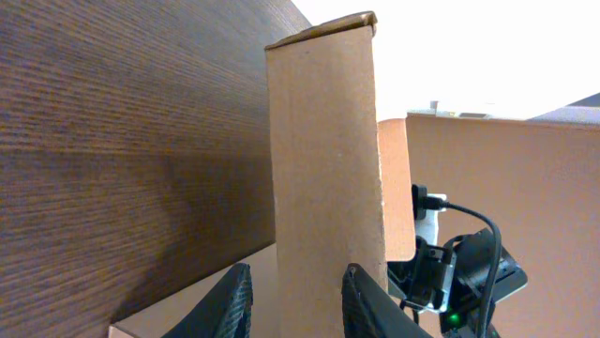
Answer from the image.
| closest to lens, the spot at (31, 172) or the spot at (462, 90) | spot at (31, 172) |
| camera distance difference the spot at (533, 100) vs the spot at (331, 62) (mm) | 458 |
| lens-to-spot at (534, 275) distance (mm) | 787 |
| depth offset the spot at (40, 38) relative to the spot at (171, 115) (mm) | -60 |
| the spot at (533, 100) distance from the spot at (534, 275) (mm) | 491 |
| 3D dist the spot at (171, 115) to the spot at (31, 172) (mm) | 72 |
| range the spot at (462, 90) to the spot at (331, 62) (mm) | 539 |
